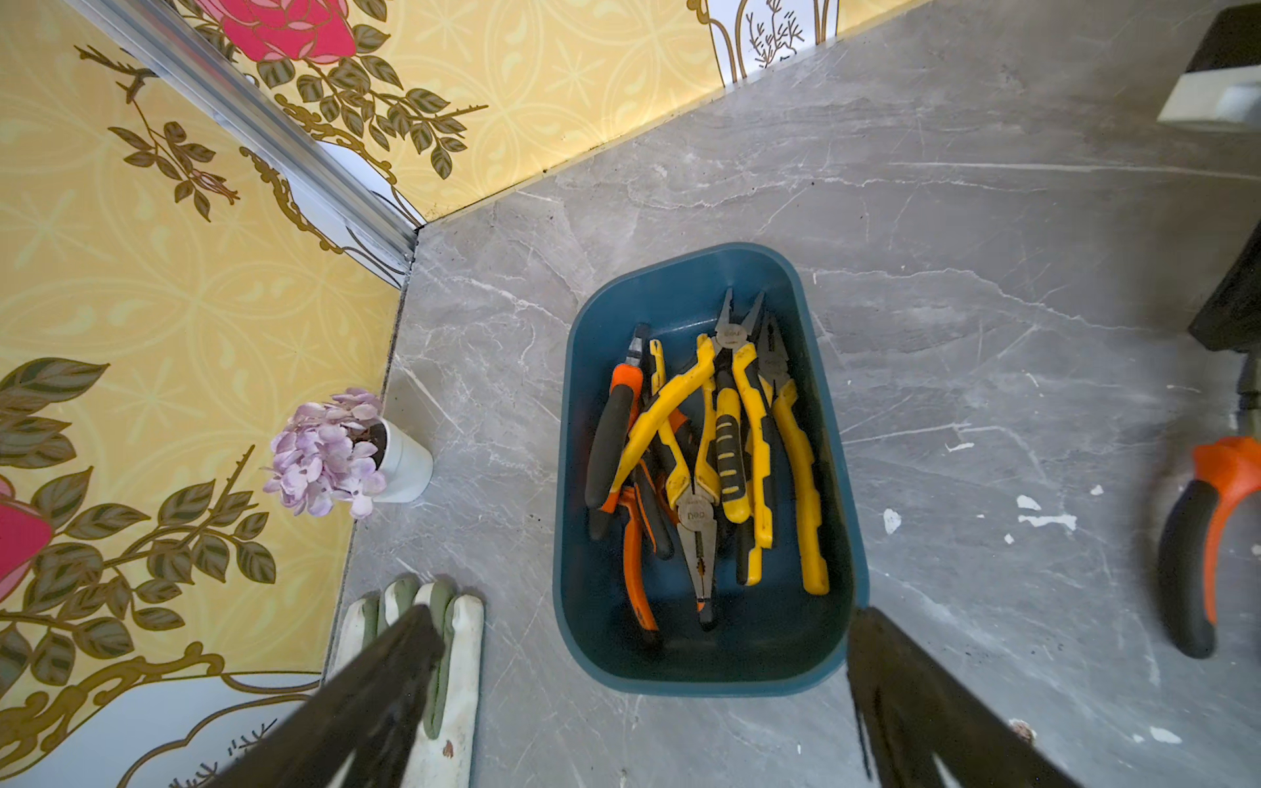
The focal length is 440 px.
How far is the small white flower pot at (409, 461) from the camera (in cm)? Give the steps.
Real size ≈ 5.7 cm
Edges: (400, 502), (408, 435)
Apparent size = √((408 - 400)² + (502 - 435)²) = 67 px
Distance from the camera = focal length · real size / apparent size = 440 · 5.7 / 67 = 37.4 cm
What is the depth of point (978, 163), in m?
0.323
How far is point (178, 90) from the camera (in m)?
0.427
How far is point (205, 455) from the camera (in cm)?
39.1
